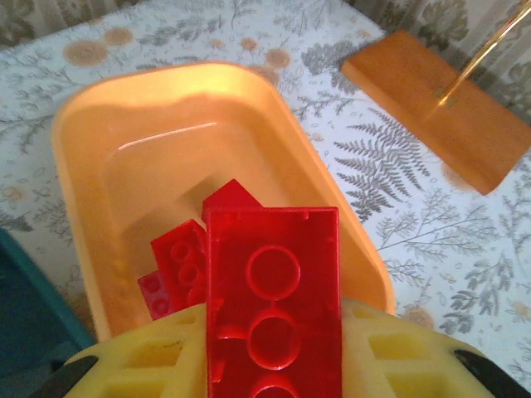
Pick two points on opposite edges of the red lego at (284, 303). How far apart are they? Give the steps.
Actual size ≈ 3.0 cm
Endpoints: (207, 303), (339, 303)
Size in pixels = 339 - 207 = 132 px
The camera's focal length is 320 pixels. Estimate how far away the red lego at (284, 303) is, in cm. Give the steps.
Distance = focal length × actual size / size in pixels = 320 × 3.0 / 132 = 7.3 cm
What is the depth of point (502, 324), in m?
0.271
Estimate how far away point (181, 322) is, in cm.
7.9
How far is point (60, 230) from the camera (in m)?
0.241
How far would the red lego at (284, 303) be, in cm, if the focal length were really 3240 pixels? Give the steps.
Distance = focal length × actual size / size in pixels = 3240 × 3.0 / 132 = 73.6 cm
